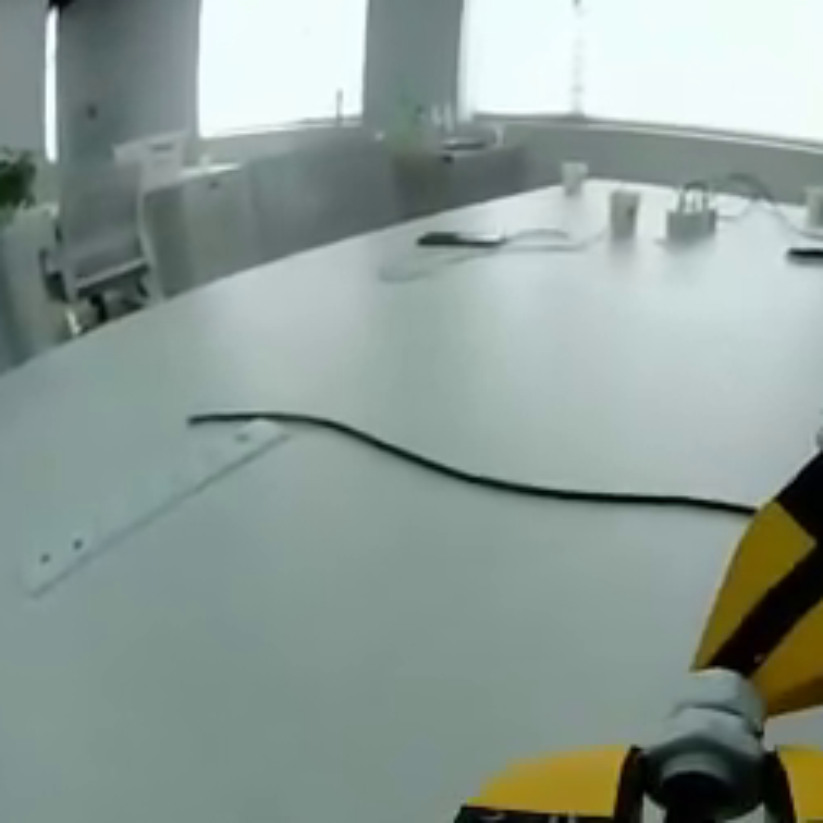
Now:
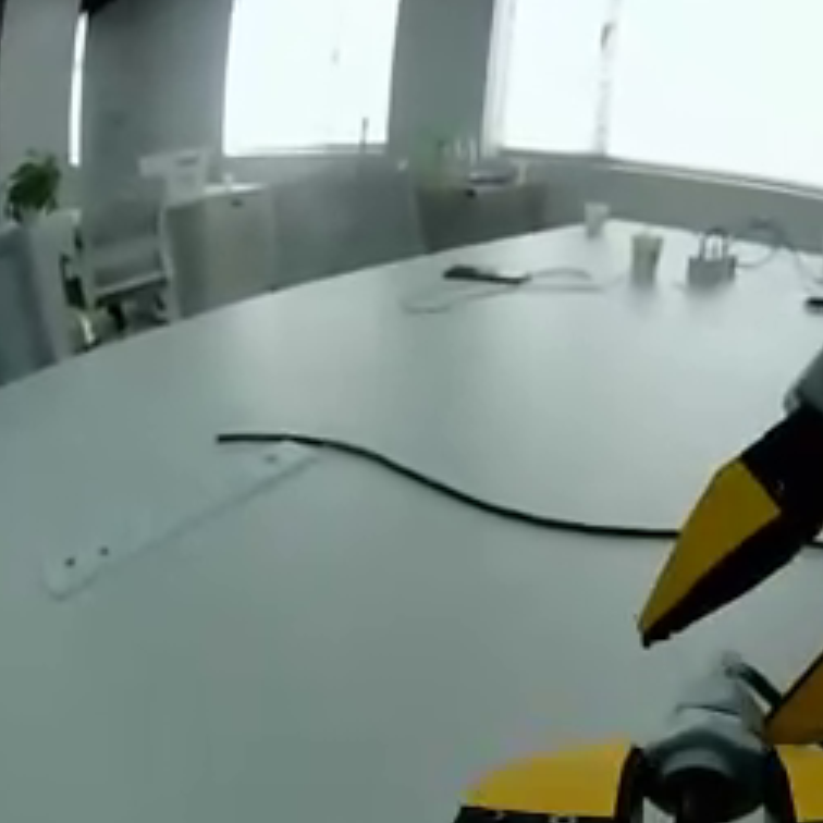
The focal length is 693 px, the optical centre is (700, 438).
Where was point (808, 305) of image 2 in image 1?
[790, 256]
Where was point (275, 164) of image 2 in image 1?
[251, 143]
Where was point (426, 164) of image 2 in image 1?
[403, 133]
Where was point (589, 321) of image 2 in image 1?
[568, 282]
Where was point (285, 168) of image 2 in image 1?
[261, 146]
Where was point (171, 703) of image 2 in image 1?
[151, 697]
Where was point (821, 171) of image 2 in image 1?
[801, 123]
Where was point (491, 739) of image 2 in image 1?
[470, 717]
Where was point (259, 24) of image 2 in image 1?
[229, 4]
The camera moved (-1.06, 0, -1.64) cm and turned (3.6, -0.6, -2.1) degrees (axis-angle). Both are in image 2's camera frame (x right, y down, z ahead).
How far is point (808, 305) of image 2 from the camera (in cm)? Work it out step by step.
In image 1: (790, 256)
Lens distortion: small
Corrected for the turn = (790, 256) rotated by (-3.6, 0.6, 2.1) degrees = (802, 305)
Shift in x = 802 - 808 = -6 px, too small to triangulate
Depth by eye ~ 138.0 cm
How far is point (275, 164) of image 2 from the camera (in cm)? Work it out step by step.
In image 1: (251, 143)
Lens distortion: too large to triangulate
Depth by eye ~ 344.4 cm
